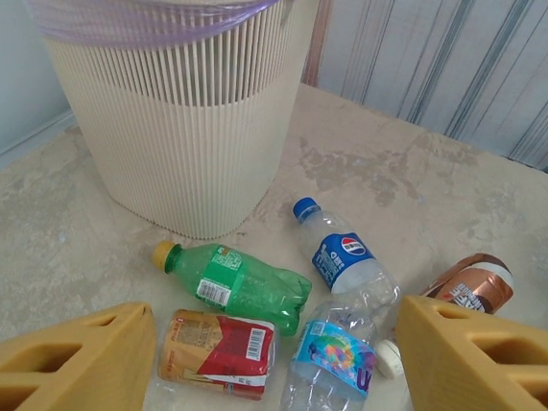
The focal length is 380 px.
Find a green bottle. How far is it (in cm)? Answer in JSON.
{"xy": [236, 283], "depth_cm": 34.7}
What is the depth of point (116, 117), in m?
0.334
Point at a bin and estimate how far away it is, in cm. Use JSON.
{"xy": [178, 60], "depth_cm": 26.7}
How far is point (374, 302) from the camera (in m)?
0.358
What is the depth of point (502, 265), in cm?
37.9
